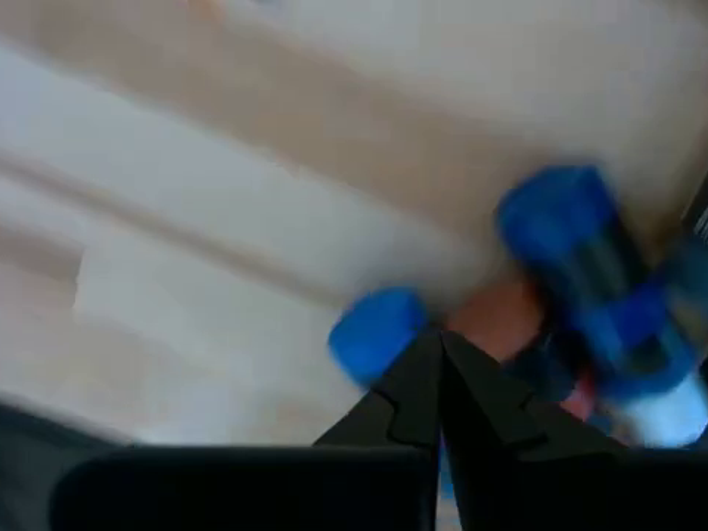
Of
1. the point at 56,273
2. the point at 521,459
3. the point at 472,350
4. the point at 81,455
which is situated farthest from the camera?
the point at 81,455

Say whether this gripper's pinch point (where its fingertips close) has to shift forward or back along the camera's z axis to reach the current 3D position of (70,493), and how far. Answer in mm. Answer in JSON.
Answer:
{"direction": "back", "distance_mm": 70}

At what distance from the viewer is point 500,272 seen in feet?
0.547

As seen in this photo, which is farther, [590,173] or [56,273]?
[56,273]

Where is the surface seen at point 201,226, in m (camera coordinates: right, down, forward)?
(-0.054, -0.014, 0.175)

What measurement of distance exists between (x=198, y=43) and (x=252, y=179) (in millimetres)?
44

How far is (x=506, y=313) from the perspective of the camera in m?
0.144

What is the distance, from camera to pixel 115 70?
0.158m

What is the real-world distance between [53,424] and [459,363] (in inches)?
8.10

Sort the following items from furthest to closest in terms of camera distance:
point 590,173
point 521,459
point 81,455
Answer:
point 81,455
point 590,173
point 521,459

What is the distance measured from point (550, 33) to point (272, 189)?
0.100 m

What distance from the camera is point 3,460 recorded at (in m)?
0.230

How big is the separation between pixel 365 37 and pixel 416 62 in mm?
17

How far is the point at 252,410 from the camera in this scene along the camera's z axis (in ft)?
0.668

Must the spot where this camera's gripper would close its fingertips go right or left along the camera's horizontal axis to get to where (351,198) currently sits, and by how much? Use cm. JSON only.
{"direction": "left", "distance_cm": 2.0}

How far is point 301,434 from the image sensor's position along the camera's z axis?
0.205m

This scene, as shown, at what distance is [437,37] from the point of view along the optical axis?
0.142m

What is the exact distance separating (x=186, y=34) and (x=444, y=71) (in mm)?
80

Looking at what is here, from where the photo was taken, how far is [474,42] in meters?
0.141

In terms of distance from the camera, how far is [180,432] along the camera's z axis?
0.212 m

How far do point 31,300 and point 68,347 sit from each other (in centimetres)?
2.3

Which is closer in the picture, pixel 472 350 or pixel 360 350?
pixel 472 350

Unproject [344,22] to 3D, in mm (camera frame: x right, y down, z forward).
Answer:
(-3, -73, 144)

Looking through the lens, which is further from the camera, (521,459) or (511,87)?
(511,87)

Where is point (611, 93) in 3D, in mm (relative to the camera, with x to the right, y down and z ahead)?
(79, -53, 141)

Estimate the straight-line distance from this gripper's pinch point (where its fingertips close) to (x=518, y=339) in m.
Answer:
0.046

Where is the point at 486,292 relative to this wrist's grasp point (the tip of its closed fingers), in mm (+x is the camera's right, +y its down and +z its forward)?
(23, -10, 45)
